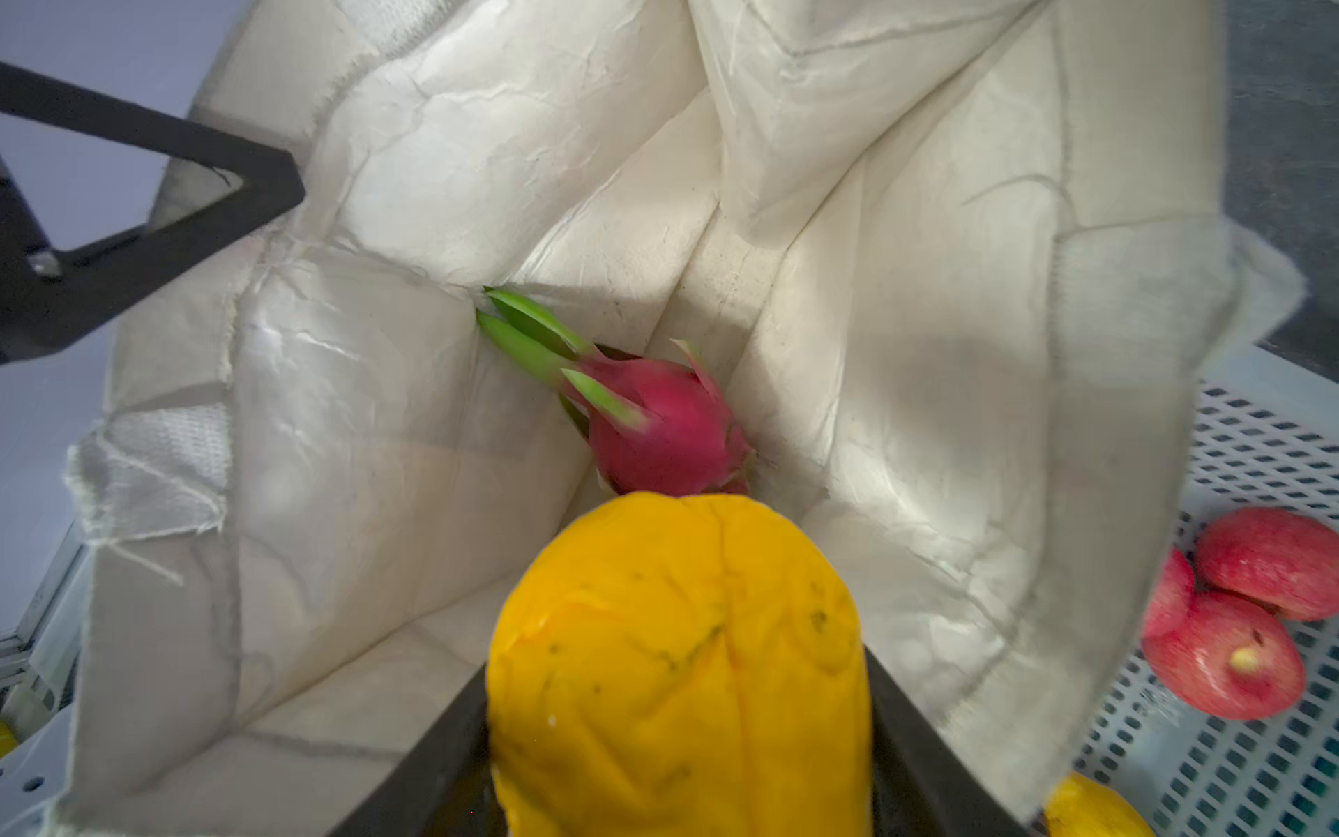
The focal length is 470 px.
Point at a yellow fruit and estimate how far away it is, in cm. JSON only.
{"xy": [681, 687], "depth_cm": 6.2}
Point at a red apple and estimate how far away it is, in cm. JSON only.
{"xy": [1224, 660], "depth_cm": 24.8}
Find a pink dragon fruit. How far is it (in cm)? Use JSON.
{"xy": [653, 416], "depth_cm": 26.2}
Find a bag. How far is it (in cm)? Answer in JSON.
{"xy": [634, 181], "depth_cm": 28.4}
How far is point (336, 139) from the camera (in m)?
0.16
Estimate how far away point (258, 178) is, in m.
0.15
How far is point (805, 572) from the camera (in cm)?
7.5
